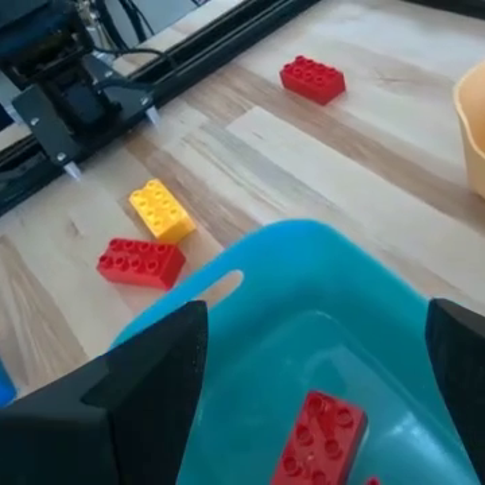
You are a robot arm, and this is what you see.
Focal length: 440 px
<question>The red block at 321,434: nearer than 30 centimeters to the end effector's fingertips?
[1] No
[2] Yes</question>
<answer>2</answer>
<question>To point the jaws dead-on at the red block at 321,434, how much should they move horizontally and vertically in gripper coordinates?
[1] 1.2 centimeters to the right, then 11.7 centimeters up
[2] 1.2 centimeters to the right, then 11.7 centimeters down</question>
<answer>2</answer>
